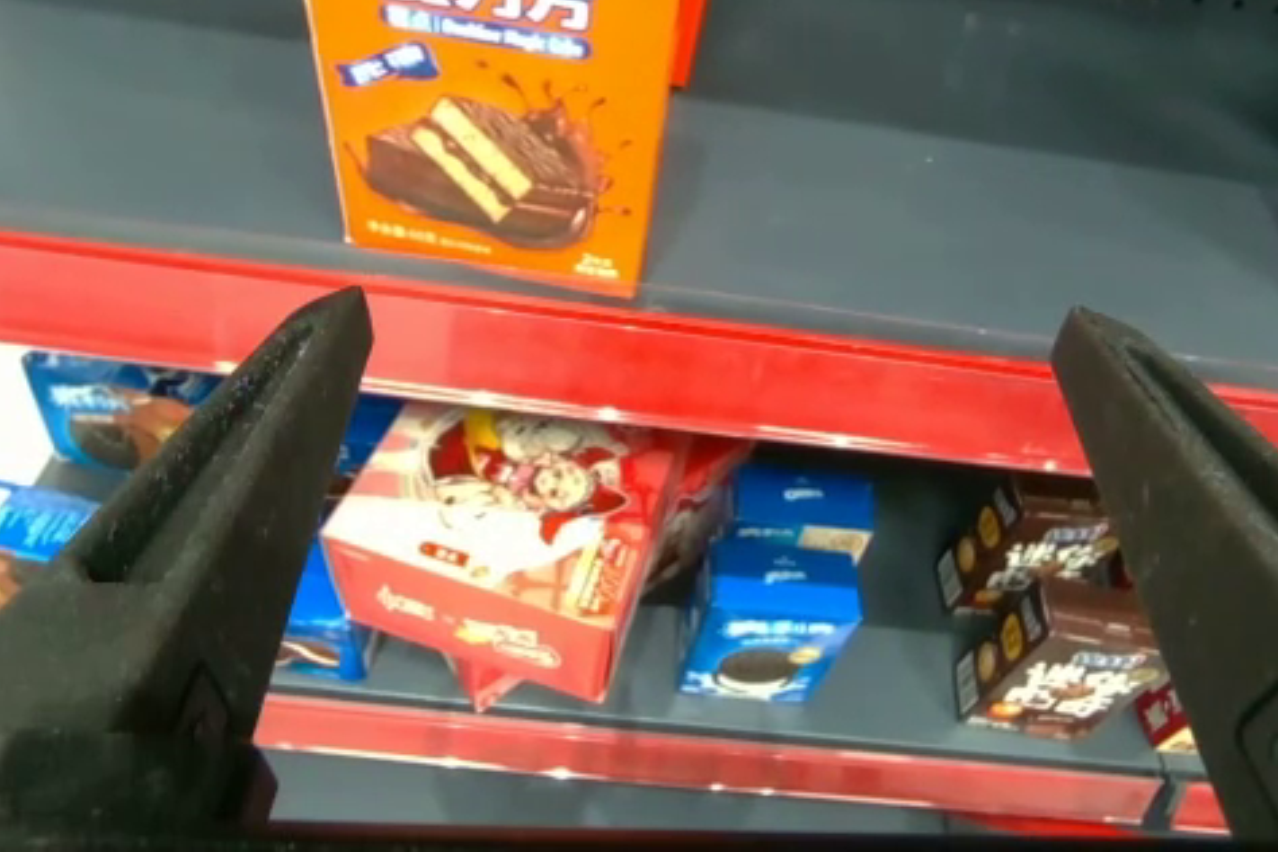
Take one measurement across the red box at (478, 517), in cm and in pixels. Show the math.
Physical span ≈ 15.3 cm
Edges: (359, 479), (644, 570)
Span in pixels = √((644 - 359)² + (570 - 479)²) = 299 px
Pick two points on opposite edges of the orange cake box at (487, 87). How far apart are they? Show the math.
Physical span ≈ 10.0 cm
Edges: (322, 87), (667, 87)
Span in pixels = 667 - 322 = 345 px
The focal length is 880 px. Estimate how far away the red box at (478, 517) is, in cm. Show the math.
Distance = focal length × physical span / span in pixels = 880 × 15.3 / 299 = 45.0 cm
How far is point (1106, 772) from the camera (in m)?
0.624
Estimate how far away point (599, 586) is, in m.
0.424
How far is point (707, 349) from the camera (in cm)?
30.1
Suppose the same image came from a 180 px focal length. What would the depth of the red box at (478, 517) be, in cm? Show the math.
Distance = focal length × physical span / span in pixels = 180 × 15.3 / 299 = 9.2 cm
